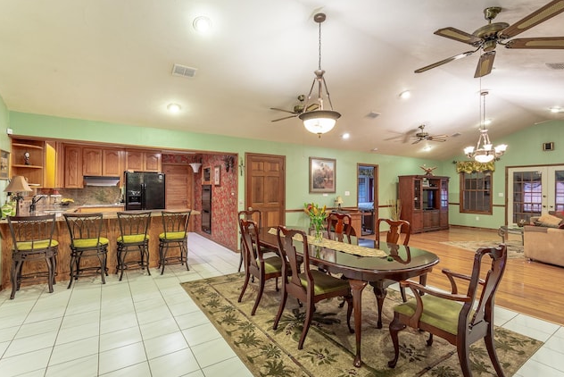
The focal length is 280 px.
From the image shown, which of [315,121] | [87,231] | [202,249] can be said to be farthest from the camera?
[202,249]

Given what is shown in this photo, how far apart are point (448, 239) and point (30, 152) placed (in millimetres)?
9174

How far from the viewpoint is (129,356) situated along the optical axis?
2220 mm

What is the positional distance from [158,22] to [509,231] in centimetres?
734

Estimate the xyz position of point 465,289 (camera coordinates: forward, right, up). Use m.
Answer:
(3.65, 2.42, -1.34)

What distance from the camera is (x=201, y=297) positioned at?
3.43 m

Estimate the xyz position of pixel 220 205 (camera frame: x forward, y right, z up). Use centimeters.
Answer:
(645, -143, -41)

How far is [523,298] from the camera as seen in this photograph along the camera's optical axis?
11.3 ft

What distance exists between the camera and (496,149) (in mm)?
6037

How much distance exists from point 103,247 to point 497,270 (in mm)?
4442

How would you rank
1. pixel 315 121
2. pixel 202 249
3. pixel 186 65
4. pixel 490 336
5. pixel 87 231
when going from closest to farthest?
pixel 490 336
pixel 315 121
pixel 186 65
pixel 87 231
pixel 202 249

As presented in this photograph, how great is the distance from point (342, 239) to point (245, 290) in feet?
4.75

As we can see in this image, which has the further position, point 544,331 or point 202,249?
point 202,249

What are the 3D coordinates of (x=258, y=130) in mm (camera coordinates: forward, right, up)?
(5469, -469, 1140)

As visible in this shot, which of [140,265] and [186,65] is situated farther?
[140,265]

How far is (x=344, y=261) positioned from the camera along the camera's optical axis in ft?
7.65

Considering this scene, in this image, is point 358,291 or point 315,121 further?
point 315,121

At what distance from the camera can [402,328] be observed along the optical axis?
2.08 m

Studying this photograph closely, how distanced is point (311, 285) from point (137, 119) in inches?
151

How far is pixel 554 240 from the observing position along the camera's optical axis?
469 centimetres

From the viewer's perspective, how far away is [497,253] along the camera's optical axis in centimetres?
173

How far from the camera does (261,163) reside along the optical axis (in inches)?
235

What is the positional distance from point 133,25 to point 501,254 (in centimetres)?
364
